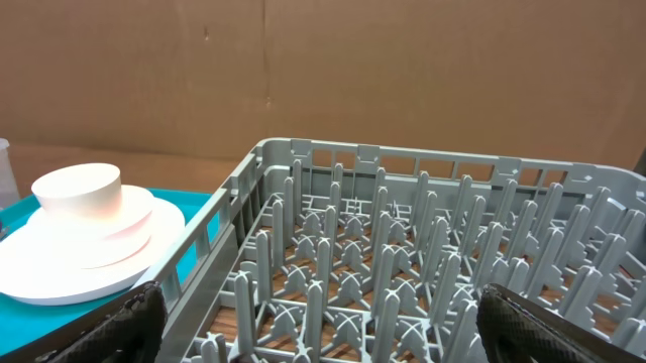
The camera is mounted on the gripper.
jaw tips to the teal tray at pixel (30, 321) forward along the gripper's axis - 0.139 m
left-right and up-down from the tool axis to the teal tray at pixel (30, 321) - Left by 0.260 m, down by 0.165 m
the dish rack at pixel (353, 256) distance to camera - 0.363 m
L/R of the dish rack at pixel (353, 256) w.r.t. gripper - Right
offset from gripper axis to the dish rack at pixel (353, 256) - Right by 0.036 m, down by 0.157 m
